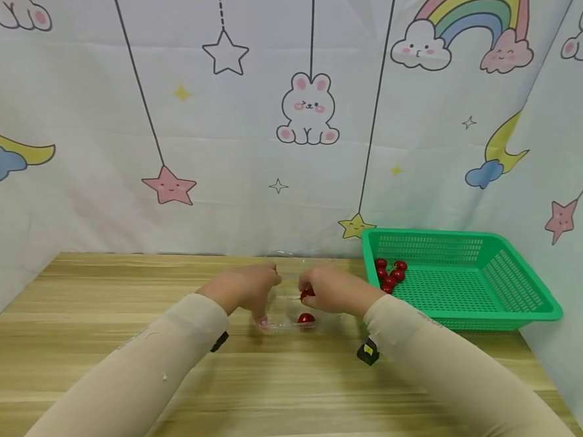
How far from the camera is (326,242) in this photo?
778 millimetres

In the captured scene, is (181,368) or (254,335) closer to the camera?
(181,368)

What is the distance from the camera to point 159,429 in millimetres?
474

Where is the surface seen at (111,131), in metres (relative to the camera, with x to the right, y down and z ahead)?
(-0.315, -0.169, 0.611)

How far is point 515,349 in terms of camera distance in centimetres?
56.1

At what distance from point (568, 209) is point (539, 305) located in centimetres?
21.3

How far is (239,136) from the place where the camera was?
0.622 m

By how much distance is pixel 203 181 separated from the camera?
677mm

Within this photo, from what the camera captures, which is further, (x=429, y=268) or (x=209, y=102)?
(x=429, y=268)

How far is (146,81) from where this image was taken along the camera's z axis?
1.820 ft

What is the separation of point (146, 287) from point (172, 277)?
0.052 m

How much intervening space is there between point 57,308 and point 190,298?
38.5 centimetres

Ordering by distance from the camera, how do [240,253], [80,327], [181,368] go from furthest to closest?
[240,253]
[80,327]
[181,368]

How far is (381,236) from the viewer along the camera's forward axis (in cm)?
73.8

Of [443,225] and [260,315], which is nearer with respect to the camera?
[260,315]

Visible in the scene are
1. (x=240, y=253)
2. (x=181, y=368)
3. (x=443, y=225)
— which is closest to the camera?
(x=181, y=368)

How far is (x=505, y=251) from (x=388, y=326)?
1.449 feet

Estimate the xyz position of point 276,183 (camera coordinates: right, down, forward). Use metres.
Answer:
(-0.030, -0.081, 0.686)

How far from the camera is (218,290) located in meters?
0.464

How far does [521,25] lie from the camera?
0.482 metres

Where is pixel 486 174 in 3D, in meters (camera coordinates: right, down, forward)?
(0.408, -0.104, 0.639)

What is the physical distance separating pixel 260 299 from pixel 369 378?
23.8 centimetres

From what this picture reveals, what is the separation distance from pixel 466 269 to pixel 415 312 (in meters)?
0.403
